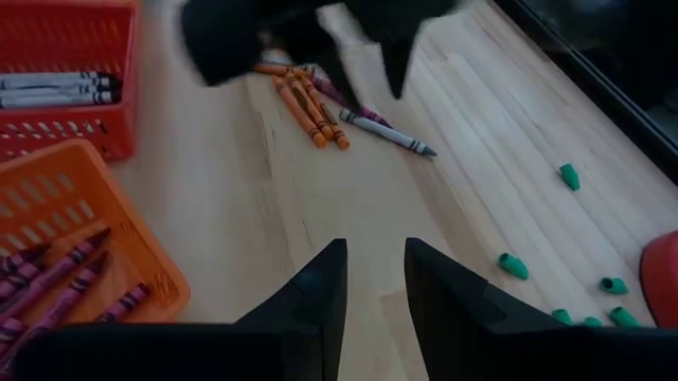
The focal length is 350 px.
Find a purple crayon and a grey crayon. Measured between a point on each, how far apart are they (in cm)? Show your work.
Purple crayon: pixel (132, 297), depth ≈ 18.6 cm
Grey crayon: pixel (368, 125), depth ≈ 30.2 cm
Offset across the image ≈ 17.9 cm
Depth offset = 30.2 - 18.6 = 11.6 cm
Total distance = √(offset across the image² + depth offset²) = √(17.9² + 11.6²) = 21.3 cm
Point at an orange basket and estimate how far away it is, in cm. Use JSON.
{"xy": [65, 200], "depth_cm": 19.2}
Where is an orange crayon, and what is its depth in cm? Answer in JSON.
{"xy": [307, 123], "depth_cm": 28.7}
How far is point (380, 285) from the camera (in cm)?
22.3
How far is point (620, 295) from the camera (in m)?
0.252
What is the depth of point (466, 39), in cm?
43.1
